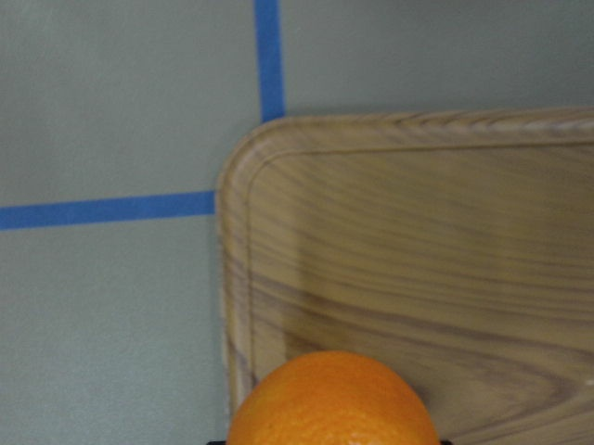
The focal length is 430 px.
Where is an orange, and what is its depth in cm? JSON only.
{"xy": [327, 398], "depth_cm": 12.7}
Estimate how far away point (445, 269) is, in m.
0.169
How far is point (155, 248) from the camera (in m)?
0.186
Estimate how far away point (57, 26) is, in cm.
17.6
